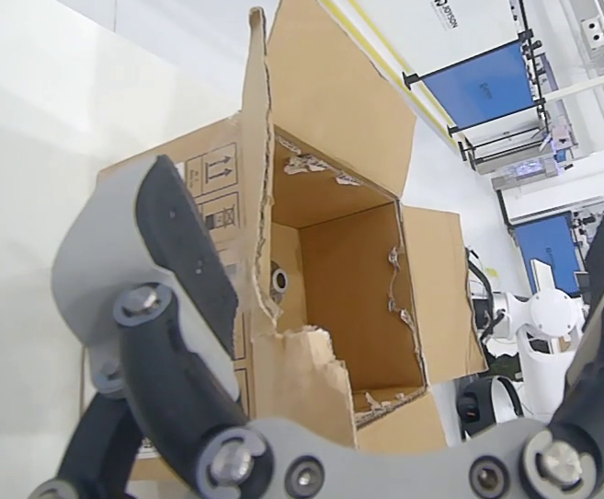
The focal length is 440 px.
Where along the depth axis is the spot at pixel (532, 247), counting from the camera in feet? 20.3ft.
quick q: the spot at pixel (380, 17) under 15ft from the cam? Yes.
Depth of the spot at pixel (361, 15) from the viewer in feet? 8.8ft.
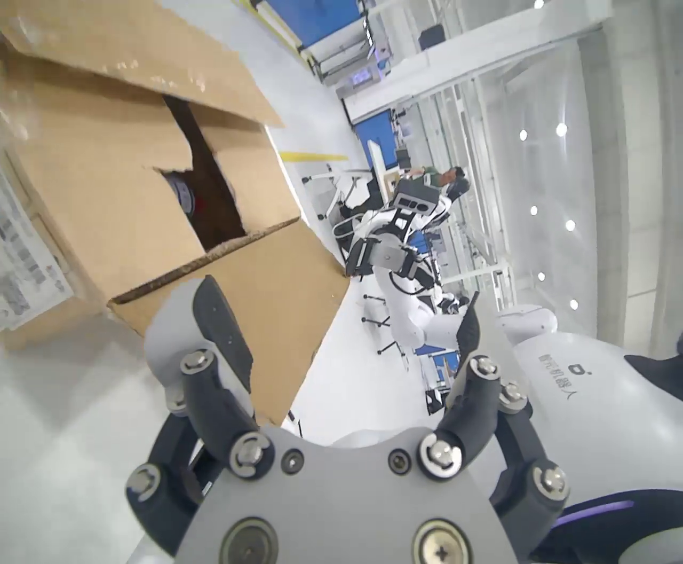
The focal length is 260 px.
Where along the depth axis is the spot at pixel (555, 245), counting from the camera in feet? 21.4ft.
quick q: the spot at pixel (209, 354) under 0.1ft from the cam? No.
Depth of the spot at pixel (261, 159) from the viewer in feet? 1.1ft.
